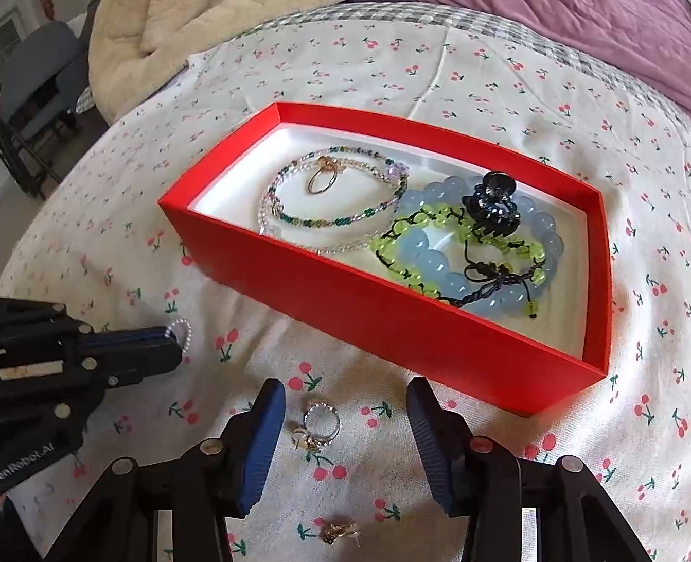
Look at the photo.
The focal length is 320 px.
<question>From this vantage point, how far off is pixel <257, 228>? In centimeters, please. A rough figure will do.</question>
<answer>About 13 cm.</answer>
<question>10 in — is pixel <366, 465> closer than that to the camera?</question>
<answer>Yes.</answer>
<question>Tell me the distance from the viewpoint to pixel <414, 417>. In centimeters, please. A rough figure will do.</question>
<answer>About 10 cm.</answer>
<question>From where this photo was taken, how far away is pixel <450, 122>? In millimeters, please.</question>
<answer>About 210 mm.</answer>
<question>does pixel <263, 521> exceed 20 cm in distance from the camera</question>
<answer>No.</answer>
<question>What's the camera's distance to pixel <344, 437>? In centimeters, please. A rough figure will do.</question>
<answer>About 12 cm.</answer>
